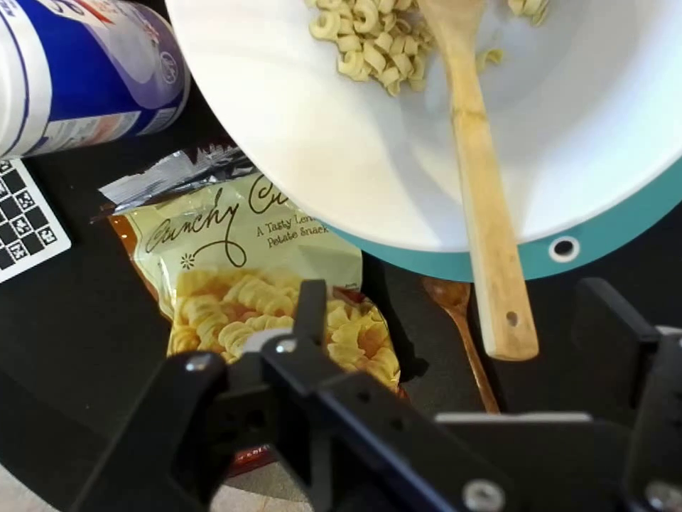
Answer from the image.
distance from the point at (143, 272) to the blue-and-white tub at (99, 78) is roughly 17.3 cm
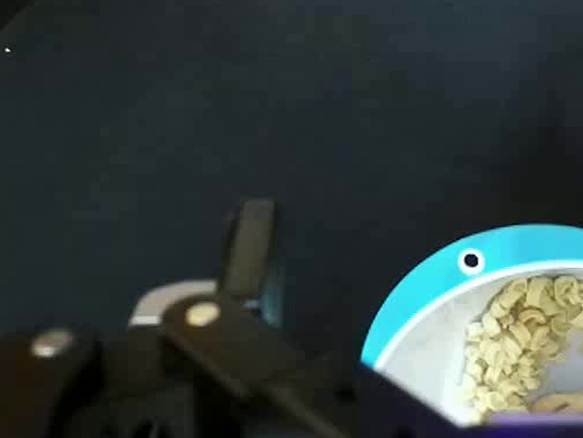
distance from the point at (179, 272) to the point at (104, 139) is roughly 13.3 cm
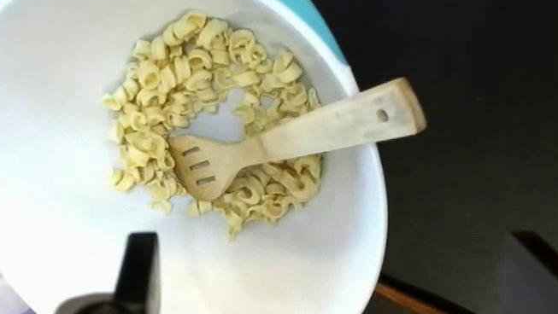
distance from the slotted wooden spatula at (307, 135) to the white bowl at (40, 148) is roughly 21.7 cm
